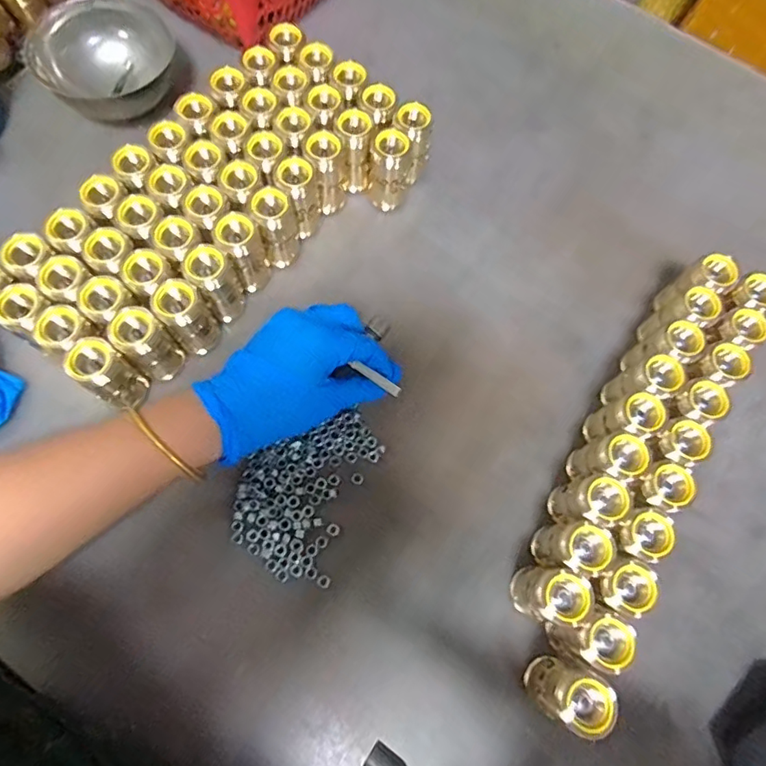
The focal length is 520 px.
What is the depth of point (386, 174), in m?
0.411
